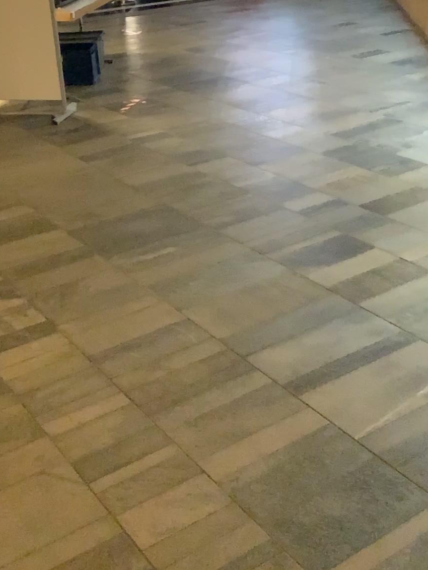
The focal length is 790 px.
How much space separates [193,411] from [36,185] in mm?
2487

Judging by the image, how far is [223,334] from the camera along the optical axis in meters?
3.09

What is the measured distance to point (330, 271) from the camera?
3515mm

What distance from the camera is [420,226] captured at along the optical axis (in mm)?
3899

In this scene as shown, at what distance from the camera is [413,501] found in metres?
2.25

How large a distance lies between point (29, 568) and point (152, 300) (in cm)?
143

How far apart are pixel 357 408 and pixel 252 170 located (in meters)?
2.40

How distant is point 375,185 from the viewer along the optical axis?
443 centimetres

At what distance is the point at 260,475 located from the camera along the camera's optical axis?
2.37 m

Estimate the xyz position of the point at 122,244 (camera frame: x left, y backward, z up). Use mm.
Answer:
(448, -3868, 197)

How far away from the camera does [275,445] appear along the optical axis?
8.17ft

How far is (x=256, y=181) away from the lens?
4594mm

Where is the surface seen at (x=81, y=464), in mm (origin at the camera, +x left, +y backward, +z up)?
(402, -2449, -541)

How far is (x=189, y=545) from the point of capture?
2.14 metres

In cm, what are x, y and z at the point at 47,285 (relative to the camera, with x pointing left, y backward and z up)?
(74, -351, 0)
